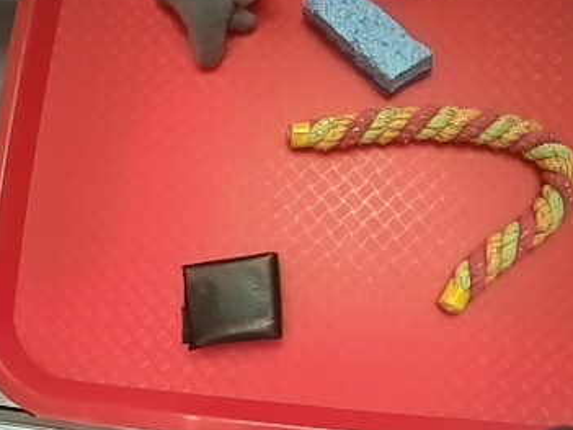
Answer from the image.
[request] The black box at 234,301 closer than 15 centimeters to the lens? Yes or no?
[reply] no
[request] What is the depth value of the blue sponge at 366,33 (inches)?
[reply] about 12 inches
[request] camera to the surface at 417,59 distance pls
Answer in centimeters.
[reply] about 29 centimeters
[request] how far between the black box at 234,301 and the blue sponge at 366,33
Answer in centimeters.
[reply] about 16 centimeters
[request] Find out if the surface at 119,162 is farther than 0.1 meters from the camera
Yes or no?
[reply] yes
